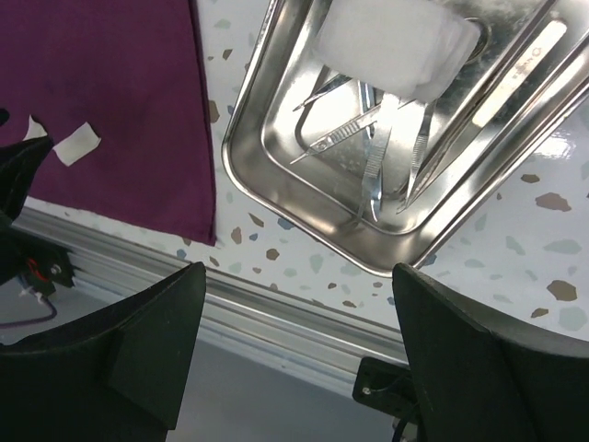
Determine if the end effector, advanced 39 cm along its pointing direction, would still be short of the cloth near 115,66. no
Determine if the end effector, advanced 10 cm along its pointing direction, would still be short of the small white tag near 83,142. yes
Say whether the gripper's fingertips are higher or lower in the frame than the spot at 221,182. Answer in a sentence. The gripper's fingertips are lower in the frame.
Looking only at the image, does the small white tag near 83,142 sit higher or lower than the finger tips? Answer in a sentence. In the image, the small white tag near 83,142 appears higher than the finger tips.
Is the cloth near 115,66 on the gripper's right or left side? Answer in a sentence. Compared with the jaws, the cloth near 115,66 is off to the left.
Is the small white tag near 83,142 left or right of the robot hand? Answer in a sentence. To bring the tool in line with the small white tag near 83,142, nudge it left.
